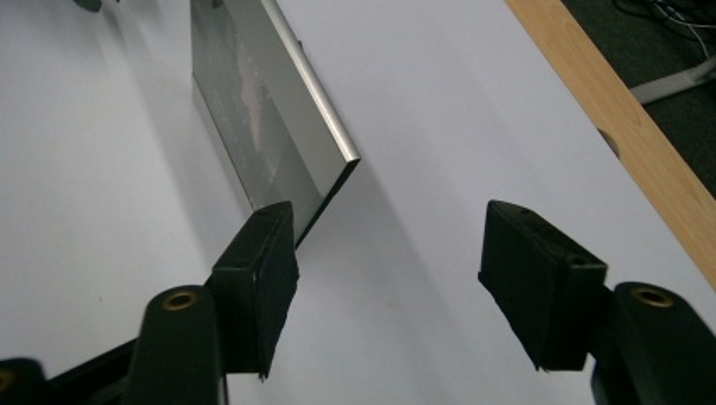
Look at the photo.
Between the point at (65,102) and the point at (610,156), the nearer to the camera turns out to be the point at (65,102).
The range from the camera to the point at (92,274) is 23 centimeters.
The point at (563,122) has a depth from the camera of 34 centimeters.
Relative to the camera, the point at (203,144) sits at a depth of 27 centimeters.
Along the camera's viewing axis, the point at (169,71) is 29 centimeters out.
Measured from the camera, the point at (678,223) is 34 centimeters away.
